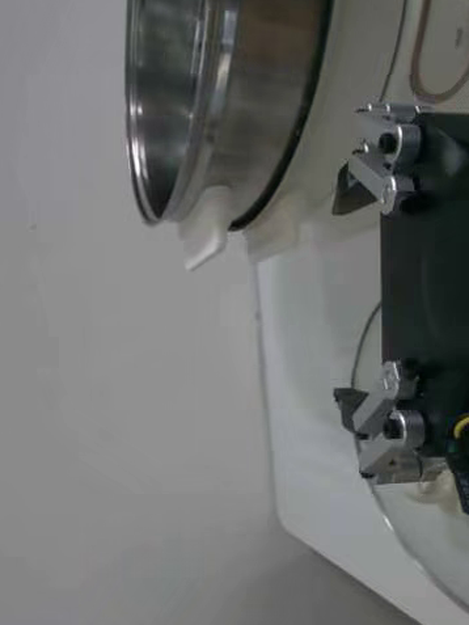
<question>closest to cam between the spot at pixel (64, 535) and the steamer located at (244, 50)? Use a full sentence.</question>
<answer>In the depth comparison of the spot at pixel (64, 535) and the steamer located at (244, 50), the closer one is the steamer located at (244, 50).</answer>
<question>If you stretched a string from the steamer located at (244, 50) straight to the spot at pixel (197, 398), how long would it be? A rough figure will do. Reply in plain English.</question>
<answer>Straight-line distance, the steamer located at (244, 50) to the spot at pixel (197, 398): 49 cm.</answer>
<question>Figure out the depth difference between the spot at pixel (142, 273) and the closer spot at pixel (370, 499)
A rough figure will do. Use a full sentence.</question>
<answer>Taking the spot at pixel (370, 499) as the reference, the spot at pixel (142, 273) is farther away by 18 cm.</answer>
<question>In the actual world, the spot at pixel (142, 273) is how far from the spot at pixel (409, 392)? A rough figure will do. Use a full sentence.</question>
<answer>The 3D distance between the spot at pixel (142, 273) and the spot at pixel (409, 392) comes to 54 cm.</answer>
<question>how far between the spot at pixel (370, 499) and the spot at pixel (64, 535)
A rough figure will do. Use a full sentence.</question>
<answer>Between the spot at pixel (370, 499) and the spot at pixel (64, 535), the distance is 40 cm.</answer>
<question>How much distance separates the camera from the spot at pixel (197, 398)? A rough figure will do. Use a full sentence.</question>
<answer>The distance from the camera to the spot at pixel (197, 398) comes out to 65 cm.</answer>
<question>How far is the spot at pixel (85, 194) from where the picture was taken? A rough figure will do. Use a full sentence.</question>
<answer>The spot at pixel (85, 194) is at a depth of 63 cm.</answer>
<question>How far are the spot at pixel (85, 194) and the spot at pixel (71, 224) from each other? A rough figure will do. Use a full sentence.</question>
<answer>The 3D distance between the spot at pixel (85, 194) and the spot at pixel (71, 224) comes to 5 cm.</answer>
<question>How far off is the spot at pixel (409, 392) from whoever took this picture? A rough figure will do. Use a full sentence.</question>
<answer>The z-distance from the camera to the spot at pixel (409, 392) is 15 cm.</answer>
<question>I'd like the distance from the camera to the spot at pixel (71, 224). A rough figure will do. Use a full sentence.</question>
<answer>The spot at pixel (71, 224) is at a depth of 62 cm.</answer>
